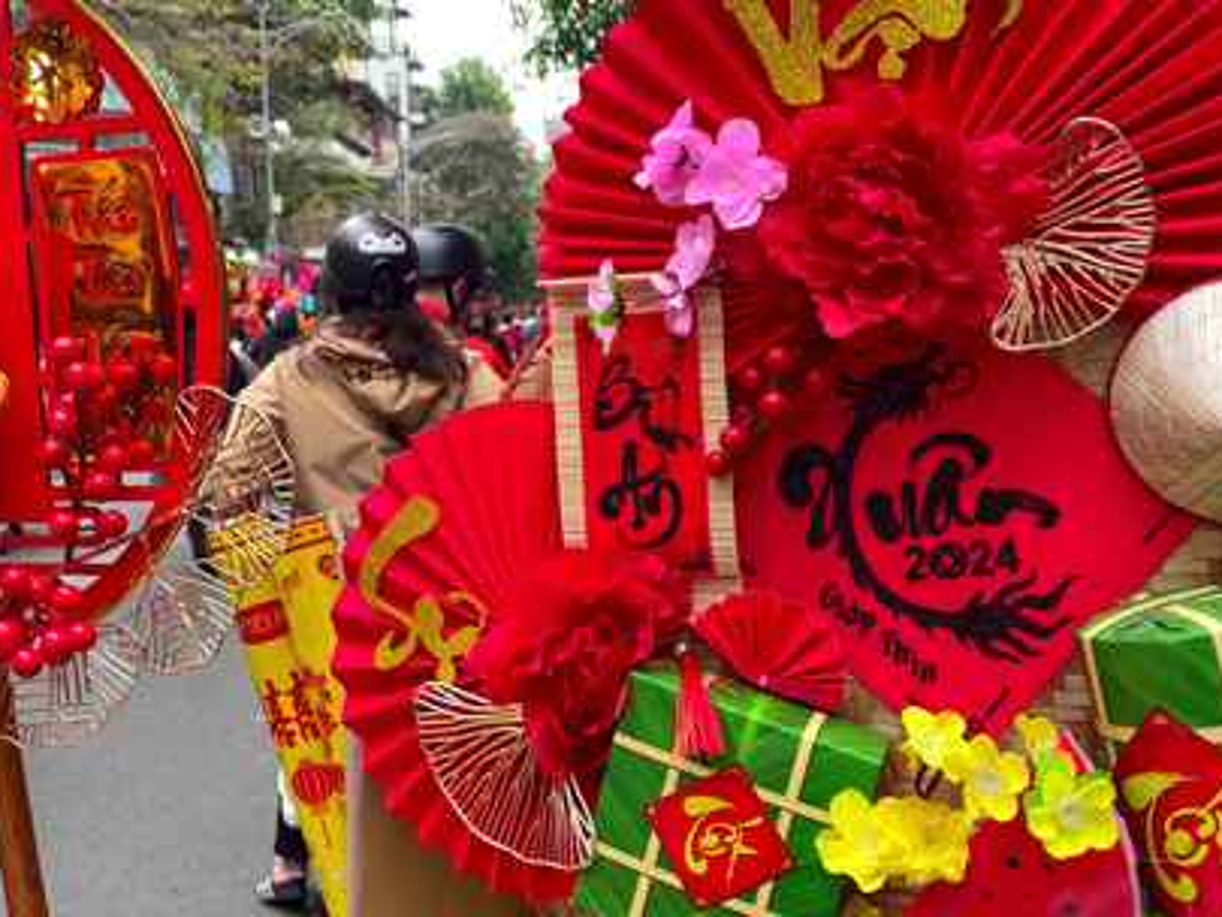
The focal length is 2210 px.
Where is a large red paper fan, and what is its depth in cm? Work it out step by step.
Location: (445, 562)
Edges: (420, 840), (475, 411)
Size in pixels = √((475 - 420)² + (840 - 411)²) = 433 px
True size ≈ 33.0 cm
Depth = focal length · true size / size in pixels = 2210 · 33.0 / 433 = 168.4 cm
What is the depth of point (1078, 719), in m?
1.567
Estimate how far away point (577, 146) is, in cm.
164.4
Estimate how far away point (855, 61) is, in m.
1.556
